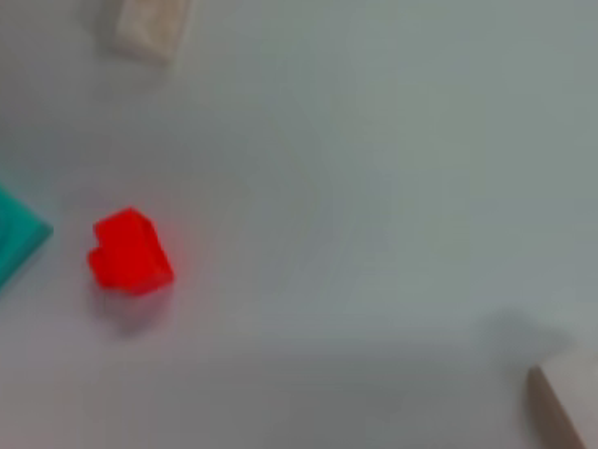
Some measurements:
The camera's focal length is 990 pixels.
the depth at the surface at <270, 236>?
About 225 mm.
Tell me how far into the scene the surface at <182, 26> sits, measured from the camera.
About 234 mm.
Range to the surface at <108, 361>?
About 224 mm.
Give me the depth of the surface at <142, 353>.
About 223 mm.
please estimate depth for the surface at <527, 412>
About 212 mm.
